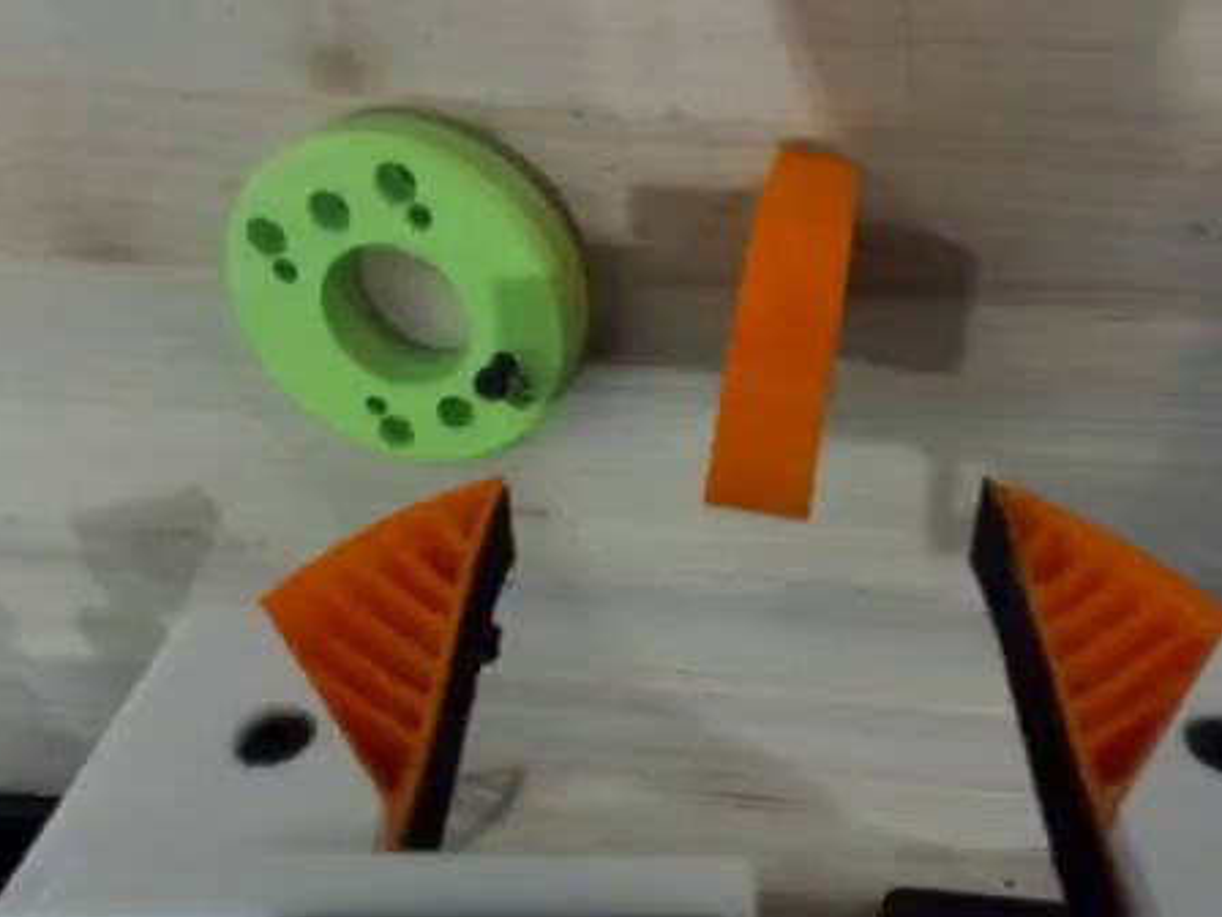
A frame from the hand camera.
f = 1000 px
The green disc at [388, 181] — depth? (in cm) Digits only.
23.4

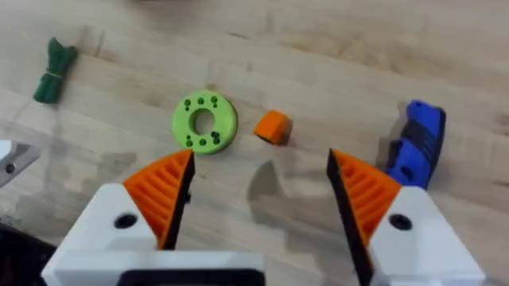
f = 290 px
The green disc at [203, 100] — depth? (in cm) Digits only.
41.1

